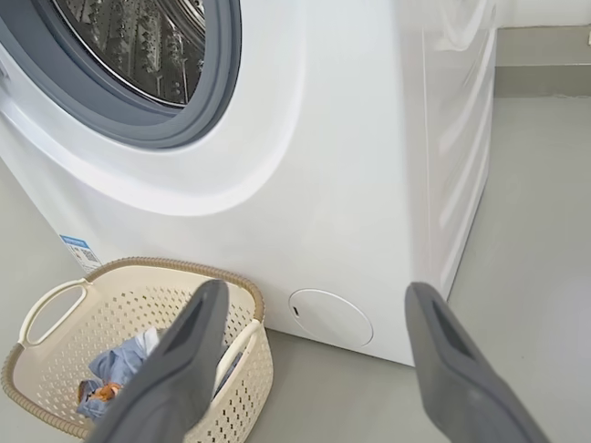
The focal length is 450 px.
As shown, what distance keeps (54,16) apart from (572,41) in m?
1.012

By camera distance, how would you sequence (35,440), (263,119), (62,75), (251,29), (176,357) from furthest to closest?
(35,440), (62,75), (263,119), (251,29), (176,357)

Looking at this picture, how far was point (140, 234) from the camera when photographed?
1.958 feet

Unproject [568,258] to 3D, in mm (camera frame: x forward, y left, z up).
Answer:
(614, -379, -52)

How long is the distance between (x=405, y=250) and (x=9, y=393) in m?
0.434

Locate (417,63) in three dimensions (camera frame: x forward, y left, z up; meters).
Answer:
(0.315, -0.086, 0.111)

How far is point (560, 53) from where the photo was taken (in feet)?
3.102

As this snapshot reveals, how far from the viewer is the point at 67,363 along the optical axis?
0.571 meters

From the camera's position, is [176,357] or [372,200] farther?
[372,200]

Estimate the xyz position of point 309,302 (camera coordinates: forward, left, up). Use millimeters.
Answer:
(519, -17, -93)

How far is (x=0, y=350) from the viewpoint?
2.388 feet

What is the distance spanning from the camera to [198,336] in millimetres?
83

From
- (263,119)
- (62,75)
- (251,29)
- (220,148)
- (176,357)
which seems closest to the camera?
(176,357)

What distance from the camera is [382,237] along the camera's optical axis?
39.8cm

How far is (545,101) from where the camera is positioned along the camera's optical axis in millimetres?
957

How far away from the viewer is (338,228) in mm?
418

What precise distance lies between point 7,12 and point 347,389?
558 mm

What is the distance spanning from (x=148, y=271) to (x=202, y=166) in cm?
21.3

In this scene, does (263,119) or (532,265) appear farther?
(532,265)

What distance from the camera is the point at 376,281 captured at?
17.34 inches

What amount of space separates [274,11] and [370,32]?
0.079 m

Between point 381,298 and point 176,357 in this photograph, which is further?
point 381,298

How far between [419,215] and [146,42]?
39.0cm
